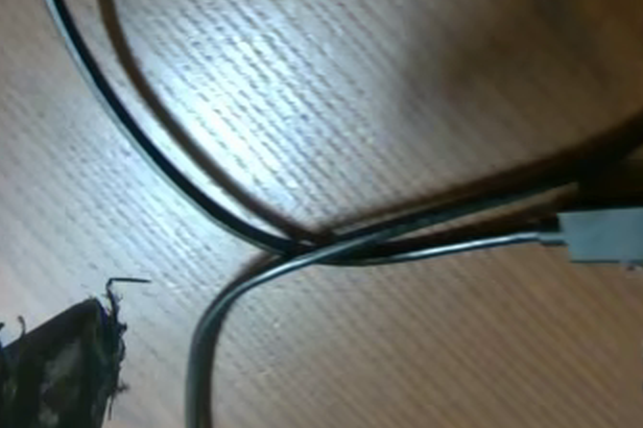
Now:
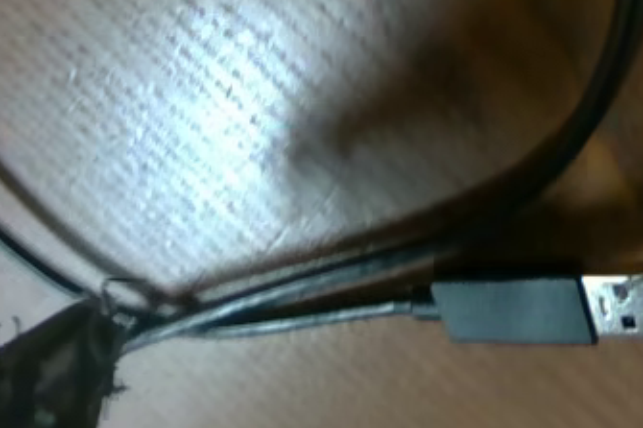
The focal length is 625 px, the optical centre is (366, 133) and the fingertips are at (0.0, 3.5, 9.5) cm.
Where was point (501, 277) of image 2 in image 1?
[621, 206]
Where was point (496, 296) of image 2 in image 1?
[615, 222]
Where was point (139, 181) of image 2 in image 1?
[294, 129]
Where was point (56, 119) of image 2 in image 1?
[228, 75]
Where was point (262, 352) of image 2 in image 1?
[389, 280]
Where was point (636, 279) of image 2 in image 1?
out of view
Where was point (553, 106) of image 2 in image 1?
out of view
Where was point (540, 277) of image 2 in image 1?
out of view
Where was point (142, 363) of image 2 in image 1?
[273, 295]
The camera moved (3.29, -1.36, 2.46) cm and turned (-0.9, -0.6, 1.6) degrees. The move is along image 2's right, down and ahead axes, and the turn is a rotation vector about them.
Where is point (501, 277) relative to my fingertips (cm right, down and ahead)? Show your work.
Match in image 1: (621, 206)
Lens distortion: small
Corrected for the turn = (621, 206) rotated by (0.9, 0.6, -1.6) degrees = (630, 189)
Disparity in x = 630 - 501 = 129 px
Pixels from centre = 630 - 366 = 264 px
Depth = (focal length * move right - pixels from centre * move ahead) / disparity = (625 * 3.29 - 264 * 2.46) / 129 = (2056.25 - 649.44) / 129 = 1406.81 / 129 = 10.9 cm
Right of the camera = (x - centre x) * depth / focal length = (501 - 366) * 10.9 / 625 = 2.4 cm
Down from the camera = (y - centre y) * depth / focal length = (277 - 133) * 10.9 / 625 = 2.5 cm
From the fingertips = (right, down, depth) - fingertips = (2.4, 2.5, 10.9) - (0.0, 3.5, 9.5) = (2.4, -1.0, 1.4) cm
Would closing now pinch that exact spot? no
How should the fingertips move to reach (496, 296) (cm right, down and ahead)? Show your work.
Match in image 1: (615, 222)
Lens distortion: small
Corrected for the turn = (615, 222) rotated by (0.9, 0.6, -1.6) degrees = (624, 205)
Disparity in x = 624 - 496 = 128 px
Pixels from centre = 624 - 366 = 258 px
Depth = (focal length * move right - pixels from centre * move ahead) / disparity = (625 * 3.29 - 258 * 2.46) / 128 = (2056.25 - 634.68) / 128 = 1421.57 / 128 = 11.1 cm
Right of the camera = (x - centre x) * depth / focal length = (496 - 366) * 11.1 / 625 = 2.3 cm
Down from the camera = (y - centre y) * depth / focal length = (296 - 133) * 11.1 / 625 = 2.9 cm
From the fingertips = (right, down, depth) - fingertips = (2.3, 2.9, 11.1) - (0.0, 3.5, 9.5) = (2.3, -0.6, 1.6) cm
Would closing now pinch that exact spot? no
